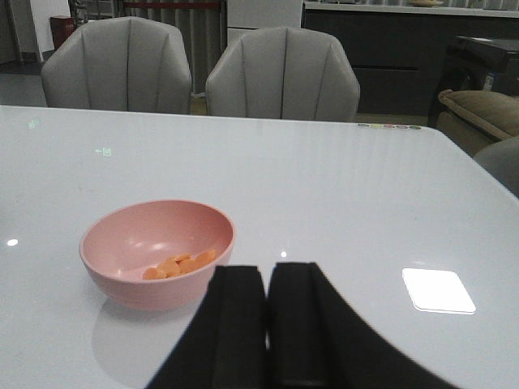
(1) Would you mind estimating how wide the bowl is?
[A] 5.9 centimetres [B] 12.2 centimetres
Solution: [B]
